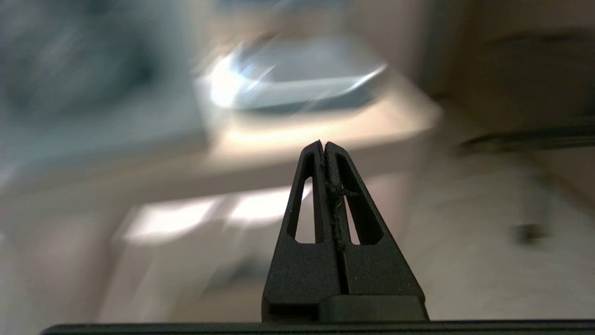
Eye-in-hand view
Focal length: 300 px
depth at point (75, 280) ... 73.3 cm
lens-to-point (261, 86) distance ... 62.2 cm
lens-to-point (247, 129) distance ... 58.7 cm
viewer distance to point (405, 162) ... 60.2 cm
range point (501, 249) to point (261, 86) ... 142.0 cm
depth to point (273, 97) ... 62.6 cm
